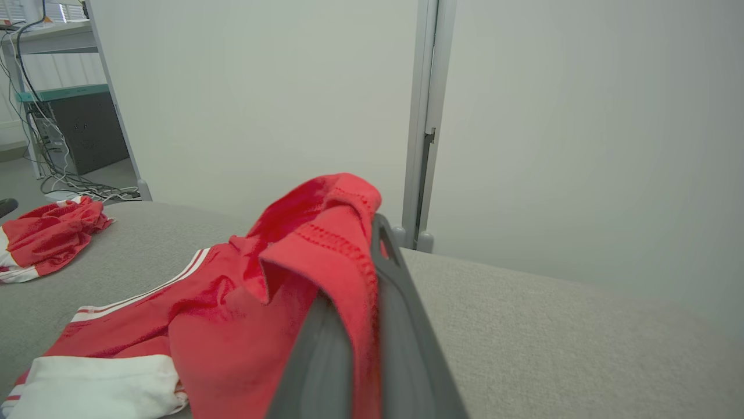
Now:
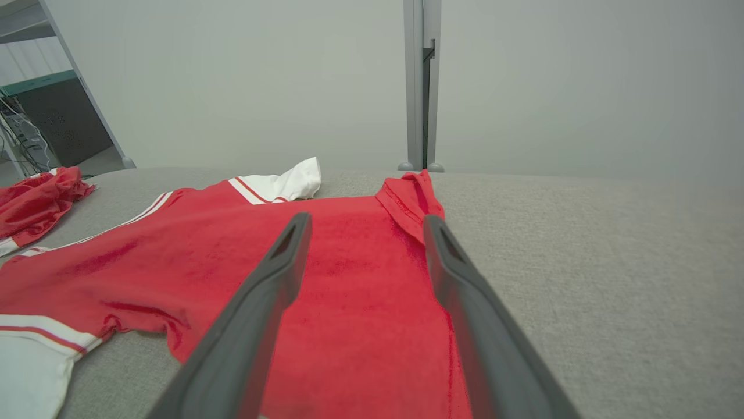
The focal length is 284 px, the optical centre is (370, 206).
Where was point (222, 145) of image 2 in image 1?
[234, 184]
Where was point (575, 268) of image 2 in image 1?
[515, 379]
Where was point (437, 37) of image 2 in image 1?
[438, 127]
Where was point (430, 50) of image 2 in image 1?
[431, 136]
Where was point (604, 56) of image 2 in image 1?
[583, 163]
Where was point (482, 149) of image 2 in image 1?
[470, 225]
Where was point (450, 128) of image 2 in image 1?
[443, 203]
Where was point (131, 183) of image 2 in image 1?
[146, 221]
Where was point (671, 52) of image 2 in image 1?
[645, 167]
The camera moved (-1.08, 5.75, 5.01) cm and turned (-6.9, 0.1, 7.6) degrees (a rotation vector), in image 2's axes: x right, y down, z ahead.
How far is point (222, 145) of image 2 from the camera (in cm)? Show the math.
Match in image 1: (234, 184)
Lens distortion: small
With the camera's turn undone = (234, 184) rotated by (6.9, -0.1, -7.6) degrees = (228, 168)
Disparity in y = 168 - 145 = 23 px
Pixels from centre = 168 - 206 = -38 px
Depth = (focal length · move down - pixels from centre · move ahead) / disparity = (284 · 5.75 - (-38) · 5.01) / 23 = (1633 - (-190.38)) / 23 = 1823.38 / 23 = 79.3 cm
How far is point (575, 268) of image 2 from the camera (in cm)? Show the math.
Match in image 1: (515, 379)
Lens distortion: small
With the camera's turn undone = (515, 379) rotated by (6.9, -0.1, -7.6) degrees = (524, 316)
Disparity in x = 524 - 575 = -51 px
Pixels from centre = 524 - 370 = 154 px
Depth = (focal length · move right - pixels from centre · move ahead) / disparity = (284 · (-1.08) - 154 · 5.01) / (-51) = (-306.72 - 771.54) / (-51) = -1078.26 / (-51) = 21.1 cm
